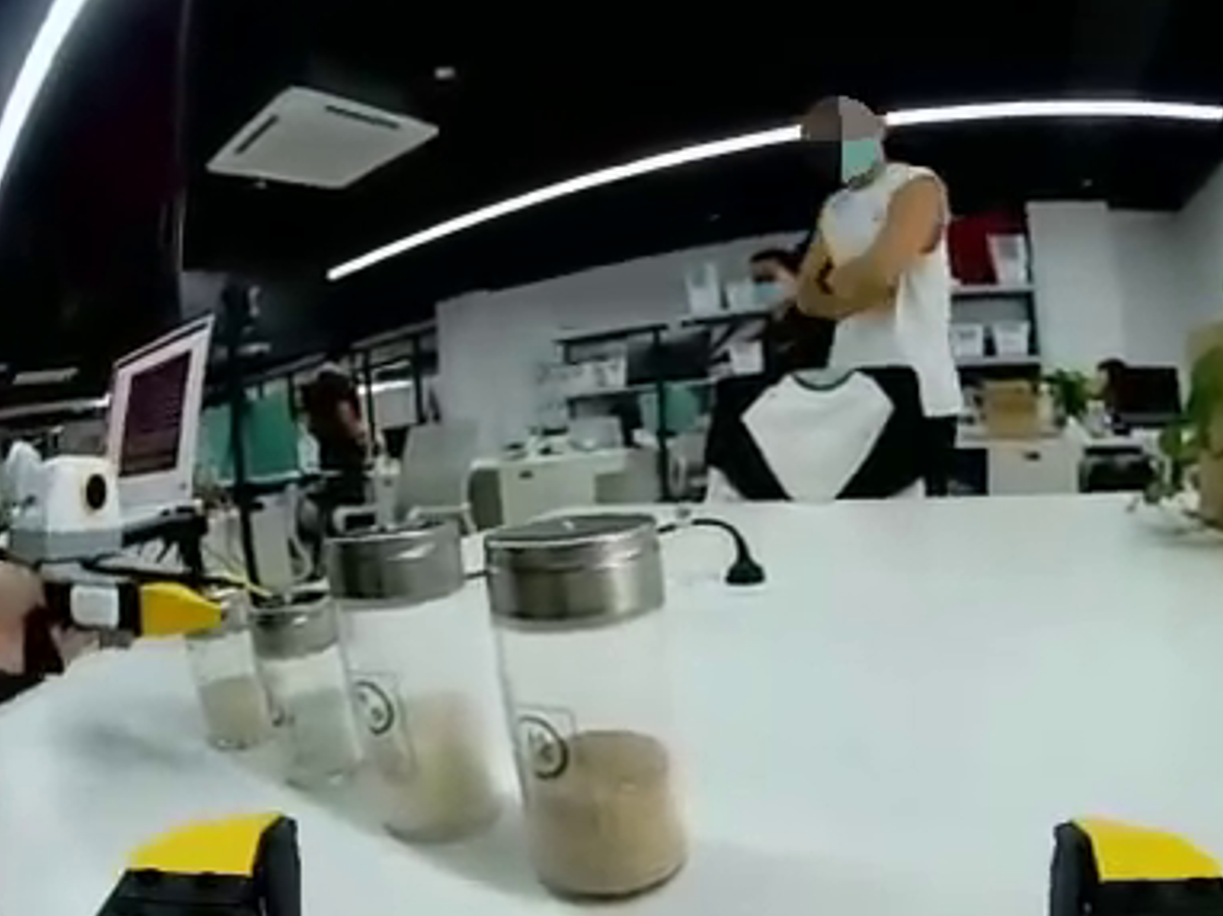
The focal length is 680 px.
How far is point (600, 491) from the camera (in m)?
4.075
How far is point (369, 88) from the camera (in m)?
2.381
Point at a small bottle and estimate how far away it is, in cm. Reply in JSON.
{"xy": [577, 590], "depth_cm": 18.8}
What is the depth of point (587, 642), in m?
0.191
